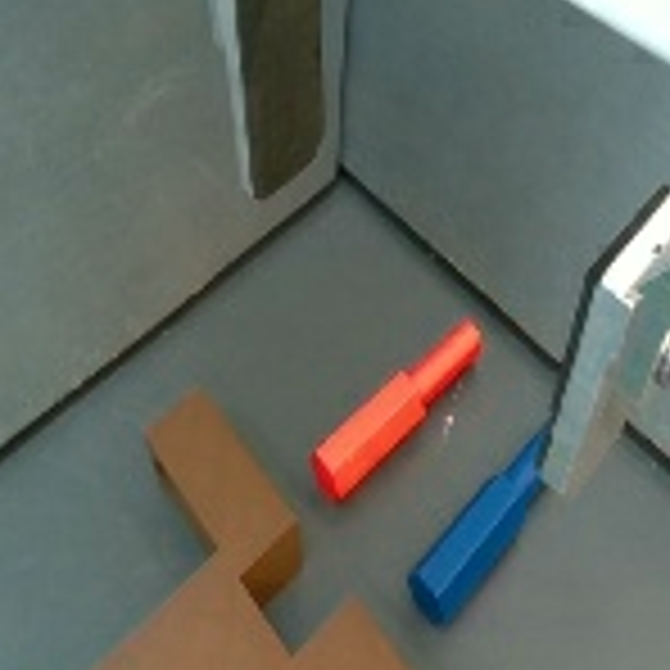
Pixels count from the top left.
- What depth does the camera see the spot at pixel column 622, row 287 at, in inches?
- 4.2 inches
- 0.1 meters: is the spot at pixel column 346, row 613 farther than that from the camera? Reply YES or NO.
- YES
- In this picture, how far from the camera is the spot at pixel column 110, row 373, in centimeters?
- 37.6 centimeters
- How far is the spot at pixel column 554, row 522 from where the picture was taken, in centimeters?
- 32.0 centimeters
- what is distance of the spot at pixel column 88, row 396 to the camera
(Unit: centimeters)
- 36.8 centimeters
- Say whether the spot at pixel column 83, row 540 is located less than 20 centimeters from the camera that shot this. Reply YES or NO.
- NO
